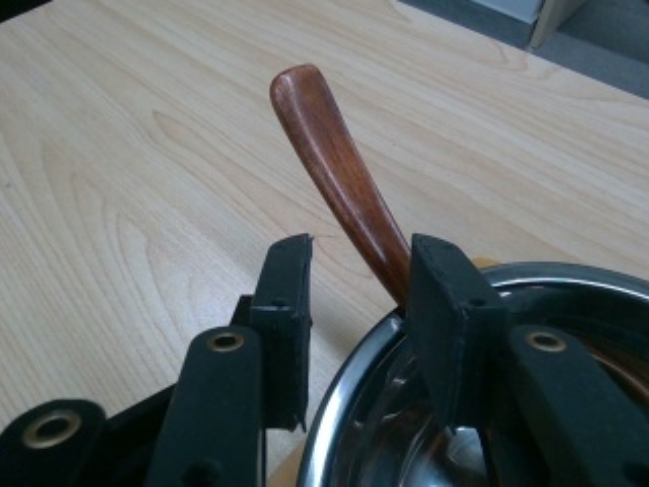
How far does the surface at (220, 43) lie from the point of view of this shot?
The depth is 28.0 centimeters.
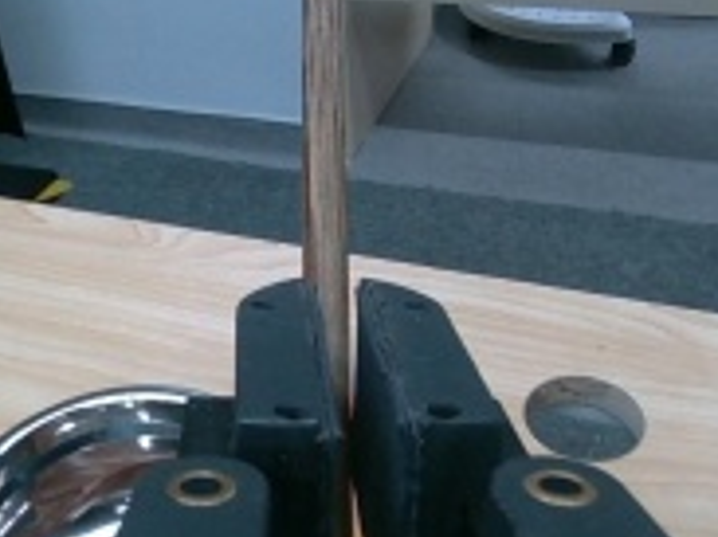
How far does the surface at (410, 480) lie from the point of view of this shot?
The depth is 7.6 centimeters.
